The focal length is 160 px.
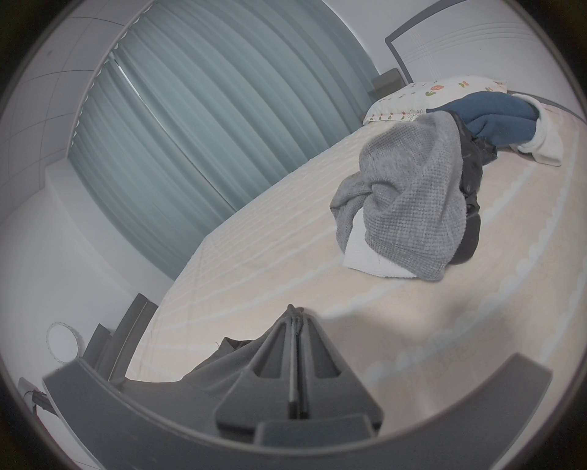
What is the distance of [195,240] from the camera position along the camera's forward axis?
63.36 inches

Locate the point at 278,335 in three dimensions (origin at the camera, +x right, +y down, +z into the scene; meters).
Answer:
(-0.007, 0.052, 0.074)

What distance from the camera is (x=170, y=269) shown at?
1.881 m

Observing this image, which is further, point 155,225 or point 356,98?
point 155,225

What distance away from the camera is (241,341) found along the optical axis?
0.665ft

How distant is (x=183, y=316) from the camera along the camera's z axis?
0.408 meters

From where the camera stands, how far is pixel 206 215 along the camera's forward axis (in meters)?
1.437

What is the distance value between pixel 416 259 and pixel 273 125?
129.4 centimetres

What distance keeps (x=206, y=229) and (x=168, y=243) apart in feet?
2.124

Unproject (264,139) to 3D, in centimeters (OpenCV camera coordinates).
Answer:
(-22.3, -74.5, 110.3)

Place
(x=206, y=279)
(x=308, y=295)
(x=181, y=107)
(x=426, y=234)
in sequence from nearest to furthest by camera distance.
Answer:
(x=426, y=234) < (x=308, y=295) < (x=206, y=279) < (x=181, y=107)

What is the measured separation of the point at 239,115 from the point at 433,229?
4.511 feet

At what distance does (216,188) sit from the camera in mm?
1297

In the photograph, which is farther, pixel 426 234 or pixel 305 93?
pixel 305 93

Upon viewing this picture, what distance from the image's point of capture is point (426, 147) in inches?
4.47

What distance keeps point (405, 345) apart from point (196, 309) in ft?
1.611

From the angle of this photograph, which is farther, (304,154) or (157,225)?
(157,225)

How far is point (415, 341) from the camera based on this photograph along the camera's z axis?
100mm

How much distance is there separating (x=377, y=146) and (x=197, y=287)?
64.9cm

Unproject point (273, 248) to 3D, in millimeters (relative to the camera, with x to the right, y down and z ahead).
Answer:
(-47, 31, 375)

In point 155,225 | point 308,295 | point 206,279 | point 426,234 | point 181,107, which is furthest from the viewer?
point 155,225

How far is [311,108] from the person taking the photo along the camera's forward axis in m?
0.989

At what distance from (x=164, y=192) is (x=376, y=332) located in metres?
1.860
